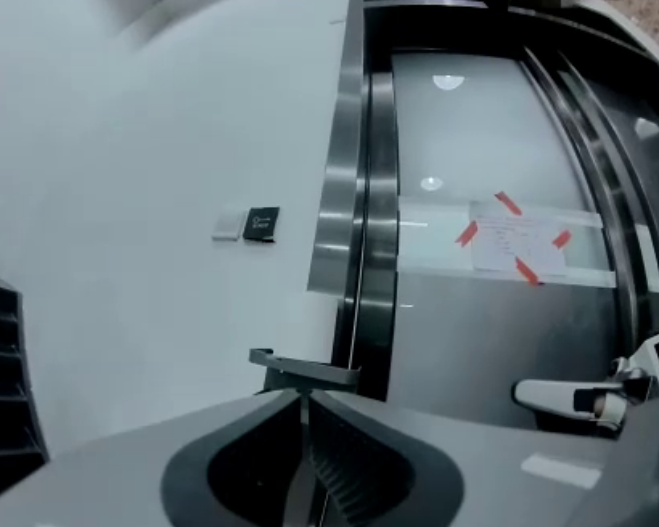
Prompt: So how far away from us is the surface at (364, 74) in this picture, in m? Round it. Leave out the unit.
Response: 0.67

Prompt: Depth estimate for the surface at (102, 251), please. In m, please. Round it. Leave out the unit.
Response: 0.71

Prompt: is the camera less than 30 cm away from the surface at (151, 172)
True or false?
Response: False.

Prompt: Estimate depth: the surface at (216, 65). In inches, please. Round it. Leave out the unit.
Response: 40

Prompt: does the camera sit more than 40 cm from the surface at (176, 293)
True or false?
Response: True.

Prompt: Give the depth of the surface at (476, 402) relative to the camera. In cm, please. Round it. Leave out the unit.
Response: 52

